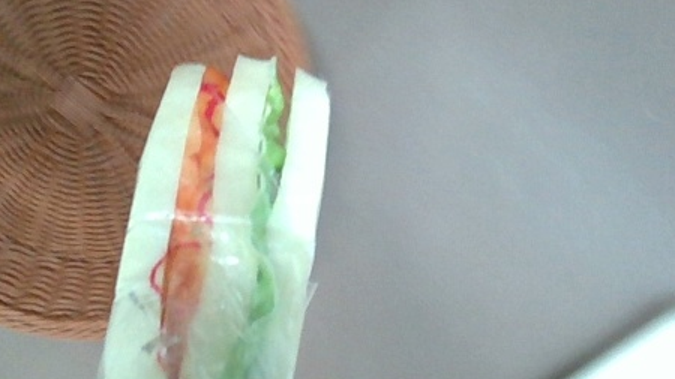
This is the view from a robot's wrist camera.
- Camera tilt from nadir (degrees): 14 deg
